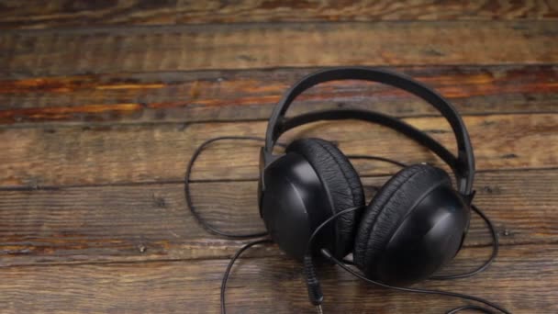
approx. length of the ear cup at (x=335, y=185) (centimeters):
8.7
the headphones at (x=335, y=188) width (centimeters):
16.3
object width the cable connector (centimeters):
0.9
